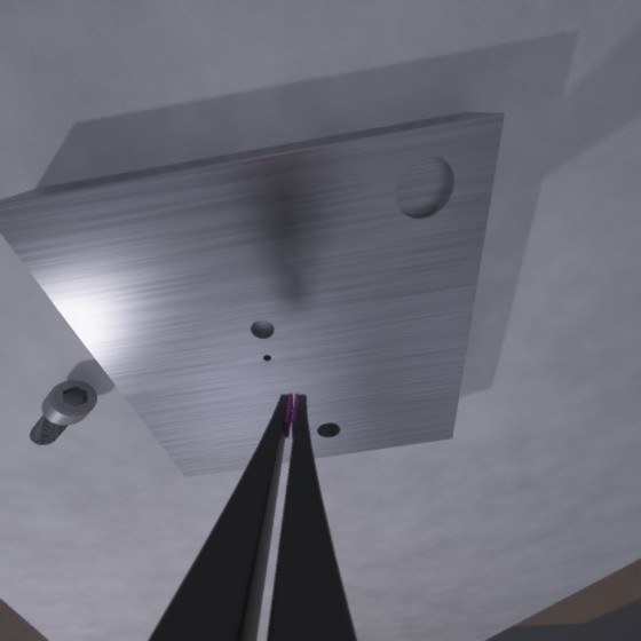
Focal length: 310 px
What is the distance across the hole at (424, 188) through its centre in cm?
About 2.3 cm

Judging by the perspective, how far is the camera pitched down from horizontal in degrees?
About 55°

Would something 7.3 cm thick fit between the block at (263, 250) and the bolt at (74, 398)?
Nope

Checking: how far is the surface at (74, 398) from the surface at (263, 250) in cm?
About 16.7 cm

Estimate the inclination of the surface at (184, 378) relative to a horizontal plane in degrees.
About 0°

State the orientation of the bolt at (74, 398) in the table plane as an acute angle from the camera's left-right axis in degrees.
About 45°

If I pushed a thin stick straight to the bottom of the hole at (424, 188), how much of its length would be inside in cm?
About 0.5 cm

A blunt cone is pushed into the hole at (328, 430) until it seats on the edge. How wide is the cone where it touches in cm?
About 1.5 cm

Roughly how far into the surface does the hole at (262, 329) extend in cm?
About 0.6 cm

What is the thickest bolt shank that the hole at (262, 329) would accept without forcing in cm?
About 1.1 cm

